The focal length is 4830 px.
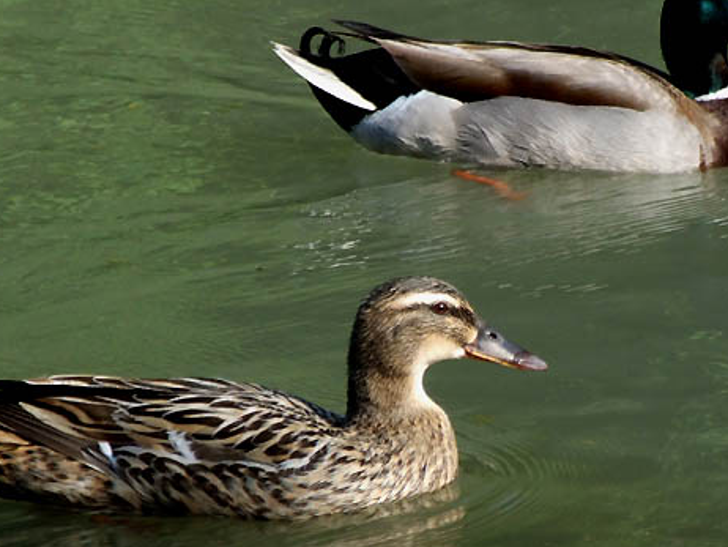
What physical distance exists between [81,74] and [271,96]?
99 centimetres

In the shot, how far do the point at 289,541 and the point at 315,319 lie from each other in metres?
3.97

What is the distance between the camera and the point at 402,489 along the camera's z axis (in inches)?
590

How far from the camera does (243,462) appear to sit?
14.8 meters

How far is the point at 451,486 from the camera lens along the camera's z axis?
15.4 m

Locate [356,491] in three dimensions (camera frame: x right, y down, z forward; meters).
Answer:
(-0.02, 0.67, 14.93)

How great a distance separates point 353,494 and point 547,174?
336 inches

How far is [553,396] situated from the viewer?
16623 mm

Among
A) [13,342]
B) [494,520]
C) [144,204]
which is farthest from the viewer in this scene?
[144,204]

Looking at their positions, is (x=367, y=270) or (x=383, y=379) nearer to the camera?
(x=383, y=379)

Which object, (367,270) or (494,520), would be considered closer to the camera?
(494,520)

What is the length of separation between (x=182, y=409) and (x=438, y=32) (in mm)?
11542

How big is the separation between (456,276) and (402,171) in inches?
154

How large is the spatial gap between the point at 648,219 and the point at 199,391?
22.1ft

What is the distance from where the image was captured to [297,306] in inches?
742

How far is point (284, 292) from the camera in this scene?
1916 centimetres

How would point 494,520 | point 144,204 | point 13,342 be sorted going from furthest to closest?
point 144,204
point 13,342
point 494,520

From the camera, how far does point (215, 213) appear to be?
69.5 feet

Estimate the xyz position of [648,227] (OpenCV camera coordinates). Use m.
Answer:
(1.25, -0.20, 21.29)

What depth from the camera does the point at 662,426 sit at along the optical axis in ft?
52.2

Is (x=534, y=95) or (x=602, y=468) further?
(x=534, y=95)

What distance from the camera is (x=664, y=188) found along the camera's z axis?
2285 cm

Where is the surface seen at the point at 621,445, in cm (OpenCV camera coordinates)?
(83, 56, 1560)
